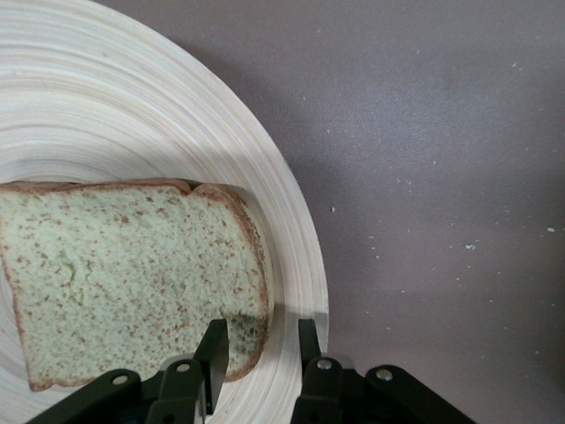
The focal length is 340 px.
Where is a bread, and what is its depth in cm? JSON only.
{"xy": [122, 268], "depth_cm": 17.1}
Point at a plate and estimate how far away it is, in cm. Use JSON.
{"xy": [104, 101], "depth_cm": 16.2}
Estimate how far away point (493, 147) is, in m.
0.18
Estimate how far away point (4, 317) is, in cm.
19.9
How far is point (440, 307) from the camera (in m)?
0.20
